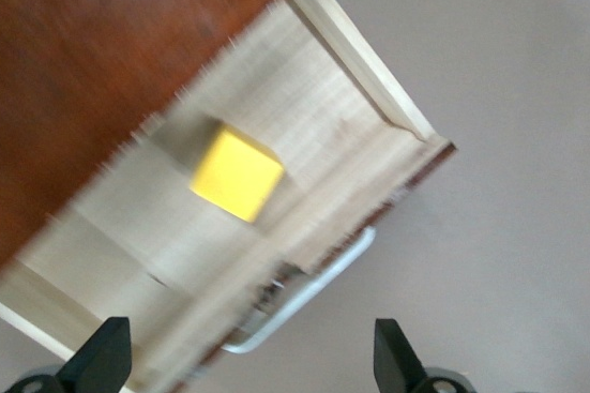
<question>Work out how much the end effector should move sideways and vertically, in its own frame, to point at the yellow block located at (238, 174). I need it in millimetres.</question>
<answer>21 mm to the left, then 56 mm up</answer>
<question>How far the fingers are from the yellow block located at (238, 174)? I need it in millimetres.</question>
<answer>roughly 172 mm</answer>
